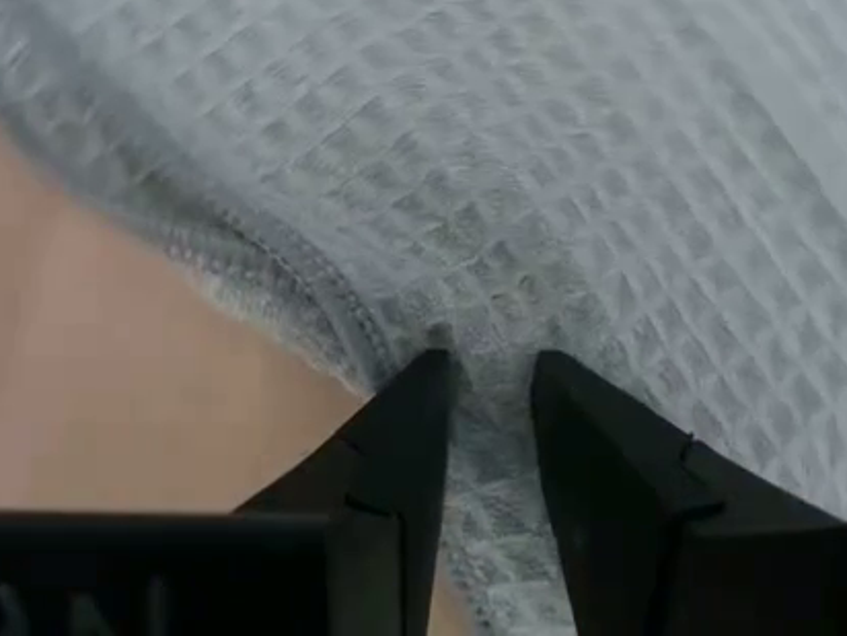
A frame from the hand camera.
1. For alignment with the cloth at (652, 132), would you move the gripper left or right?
Right
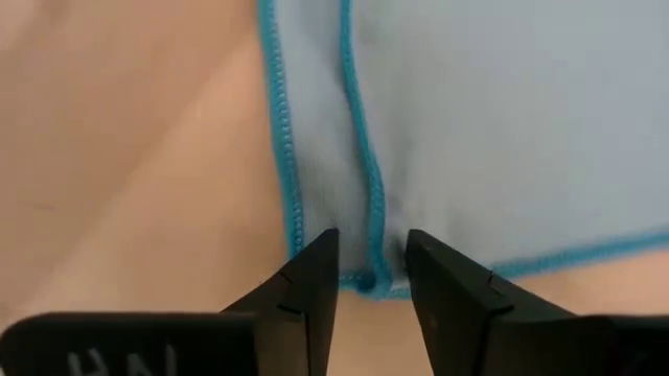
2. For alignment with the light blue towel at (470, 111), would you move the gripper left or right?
Right
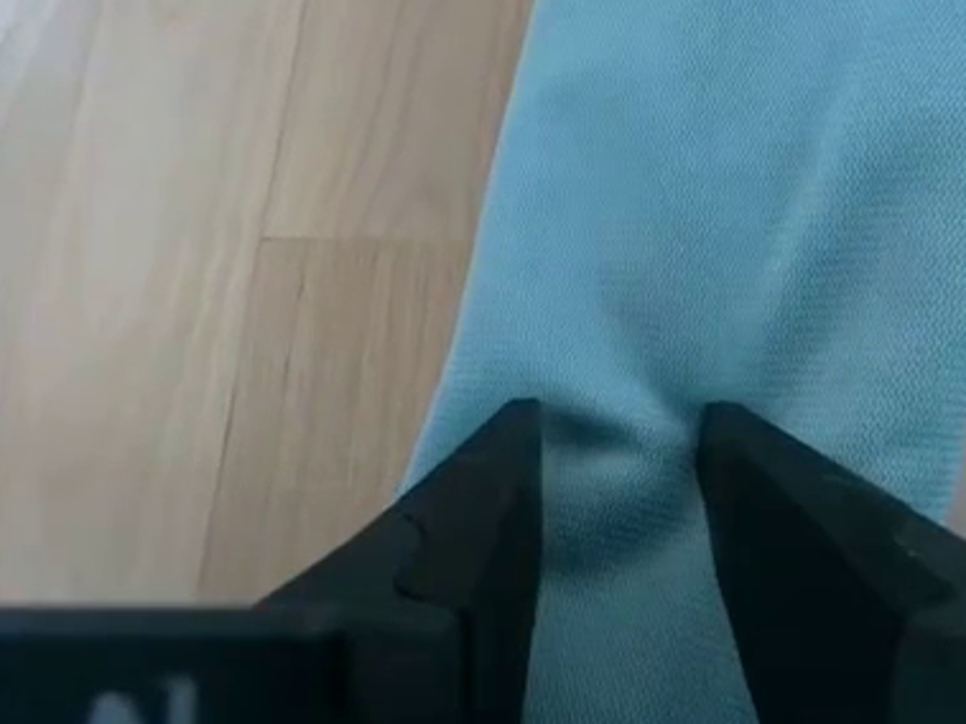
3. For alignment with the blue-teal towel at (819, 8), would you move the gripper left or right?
Right
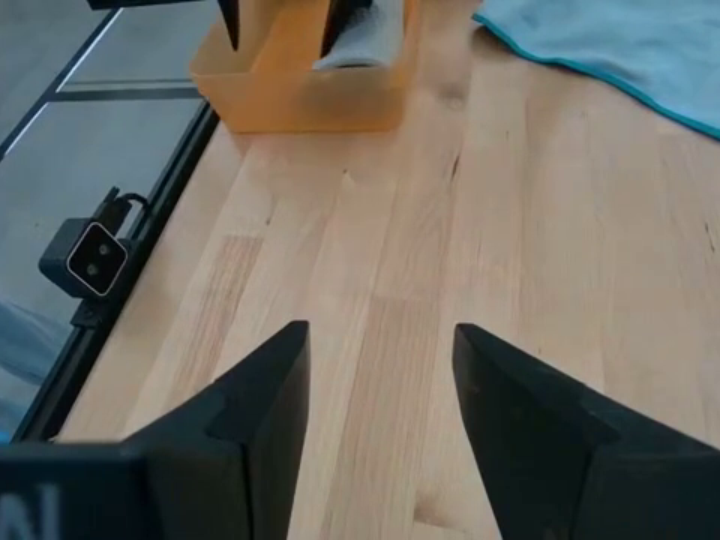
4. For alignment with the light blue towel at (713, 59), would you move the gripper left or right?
Right
